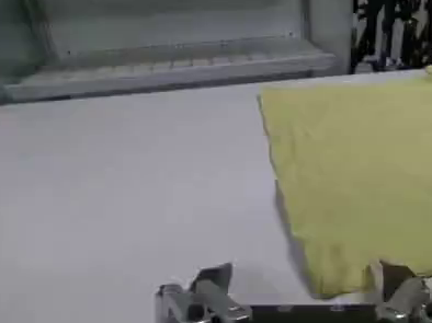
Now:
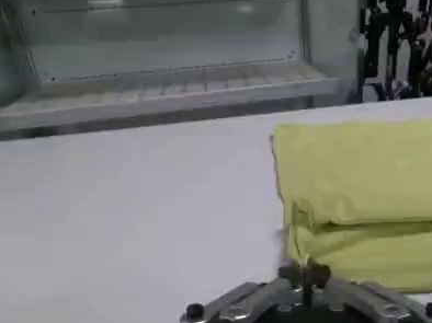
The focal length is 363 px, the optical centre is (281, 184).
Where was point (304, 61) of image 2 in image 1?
[304, 39]
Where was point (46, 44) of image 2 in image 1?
[63, 19]
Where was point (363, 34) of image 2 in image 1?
[356, 14]
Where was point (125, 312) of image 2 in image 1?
[152, 204]
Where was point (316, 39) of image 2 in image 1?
[316, 18]
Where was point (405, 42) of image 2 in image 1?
[398, 21]
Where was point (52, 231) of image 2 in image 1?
[93, 161]
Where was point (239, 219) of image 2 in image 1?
[234, 153]
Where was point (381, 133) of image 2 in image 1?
[356, 96]
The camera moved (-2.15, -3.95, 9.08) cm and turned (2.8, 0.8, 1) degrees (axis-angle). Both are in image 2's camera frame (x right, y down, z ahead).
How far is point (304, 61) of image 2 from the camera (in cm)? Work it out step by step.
Same point in image 1: (304, 39)
Lens distortion: small
Corrected for the turn = (304, 39) rotated by (-2.8, -0.8, -1) degrees = (296, 59)
Disparity in x = 296 - 304 = -8 px, too small to triangulate
Estimated depth ≈ 125.9 cm
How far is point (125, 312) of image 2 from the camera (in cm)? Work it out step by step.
Same point in image 1: (152, 204)
Lens distortion: small
Corrected for the turn = (152, 204) rotated by (-2.8, -0.8, -1) degrees = (146, 224)
Disparity in y = 224 - 312 = -88 px
Pixels from centre = 224 - 184 = 40 px
Depth = (focal length × move down - pixels from centre × move ahead) / disparity = (363 × (-3.95) - 40 × 9.08) / (-88) = (-1433.85 - 363.2) / (-88) = -1797.05 / (-88) = 20.4 cm
